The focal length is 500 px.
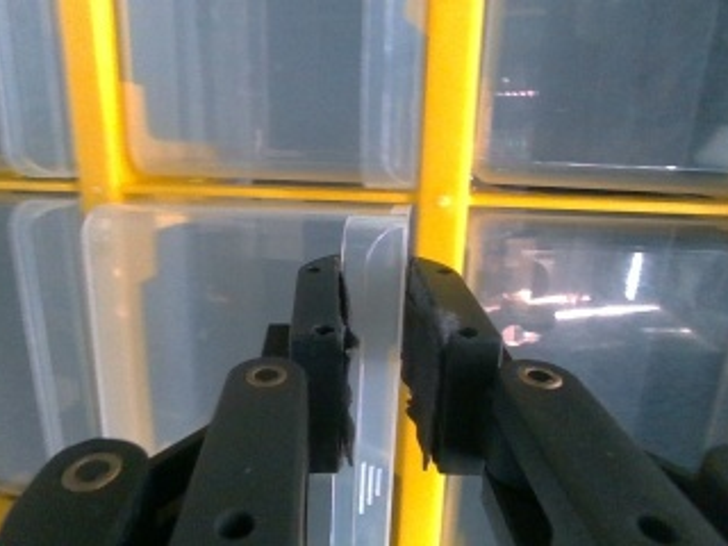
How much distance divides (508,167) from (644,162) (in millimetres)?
30

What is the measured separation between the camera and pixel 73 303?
0.134 meters

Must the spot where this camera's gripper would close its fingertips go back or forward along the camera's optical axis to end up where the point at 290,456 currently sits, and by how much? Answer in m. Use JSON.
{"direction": "back", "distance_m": 0.057}

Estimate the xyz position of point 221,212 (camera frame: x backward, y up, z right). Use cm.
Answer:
(-11.9, 1.5, -3.5)

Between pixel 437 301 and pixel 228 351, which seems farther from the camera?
pixel 228 351

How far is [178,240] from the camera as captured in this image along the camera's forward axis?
123mm

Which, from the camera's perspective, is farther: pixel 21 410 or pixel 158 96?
pixel 21 410

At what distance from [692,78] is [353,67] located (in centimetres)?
7.5

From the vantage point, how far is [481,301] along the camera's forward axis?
135 millimetres

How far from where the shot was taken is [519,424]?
6.5cm

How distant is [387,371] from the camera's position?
3.98 inches

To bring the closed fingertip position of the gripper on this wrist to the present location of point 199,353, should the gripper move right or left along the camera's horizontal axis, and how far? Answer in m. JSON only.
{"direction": "left", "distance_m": 0.046}

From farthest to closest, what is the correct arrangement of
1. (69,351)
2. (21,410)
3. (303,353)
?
(21,410), (69,351), (303,353)

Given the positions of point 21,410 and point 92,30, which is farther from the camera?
point 21,410

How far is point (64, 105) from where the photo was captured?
12.9 cm

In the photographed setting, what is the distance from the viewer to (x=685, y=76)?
0.115 metres

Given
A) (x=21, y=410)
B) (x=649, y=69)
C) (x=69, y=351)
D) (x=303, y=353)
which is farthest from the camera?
(x=21, y=410)

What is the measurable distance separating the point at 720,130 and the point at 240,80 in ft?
0.372

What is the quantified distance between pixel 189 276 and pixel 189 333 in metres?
0.017

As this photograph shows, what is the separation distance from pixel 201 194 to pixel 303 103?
0.115ft

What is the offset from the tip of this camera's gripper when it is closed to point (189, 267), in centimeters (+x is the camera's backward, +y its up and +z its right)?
(-1.2, 0.8, -4.5)

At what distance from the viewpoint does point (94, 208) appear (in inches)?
5.14

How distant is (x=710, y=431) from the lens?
0.384 feet

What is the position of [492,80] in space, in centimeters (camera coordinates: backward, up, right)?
(-12.1, 4.6, 3.1)

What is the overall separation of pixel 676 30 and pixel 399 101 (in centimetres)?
6.2

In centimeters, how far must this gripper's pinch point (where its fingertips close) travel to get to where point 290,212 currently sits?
2.7

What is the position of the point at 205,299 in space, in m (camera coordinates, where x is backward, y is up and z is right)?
(-0.127, -0.007, -0.042)
